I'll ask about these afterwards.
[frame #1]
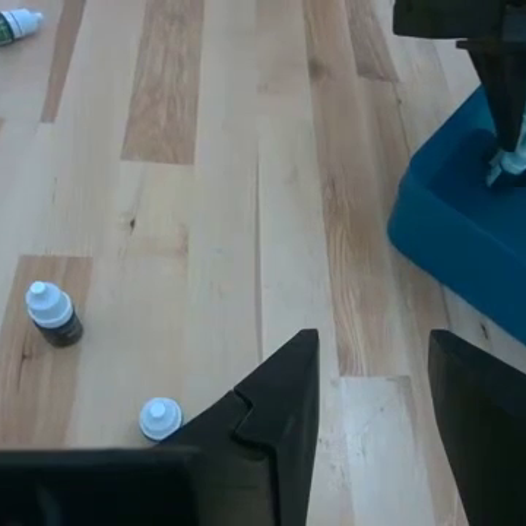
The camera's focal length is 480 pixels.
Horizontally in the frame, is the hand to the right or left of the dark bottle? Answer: Right.
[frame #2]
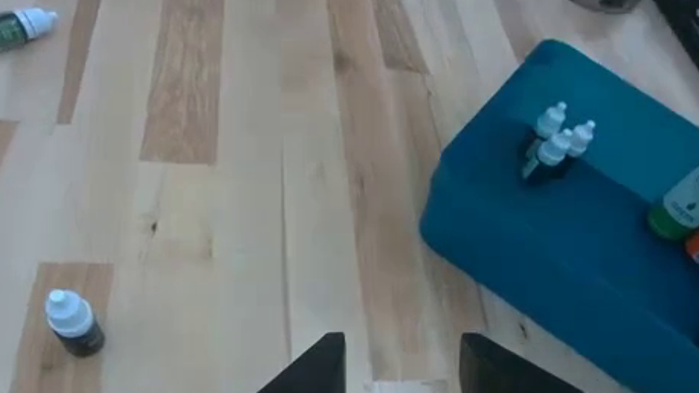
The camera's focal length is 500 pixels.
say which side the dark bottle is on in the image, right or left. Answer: Left.
